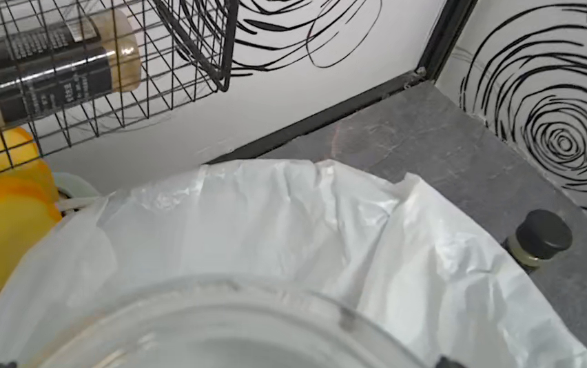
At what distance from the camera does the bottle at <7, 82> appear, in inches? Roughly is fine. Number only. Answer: 7
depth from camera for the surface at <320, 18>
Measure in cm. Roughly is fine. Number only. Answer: 56
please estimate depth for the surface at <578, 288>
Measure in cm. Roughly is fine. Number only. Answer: 59
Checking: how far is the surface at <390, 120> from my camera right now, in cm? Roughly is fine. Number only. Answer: 69
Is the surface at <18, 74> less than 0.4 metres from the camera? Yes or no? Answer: yes
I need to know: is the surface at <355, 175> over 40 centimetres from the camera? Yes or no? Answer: no
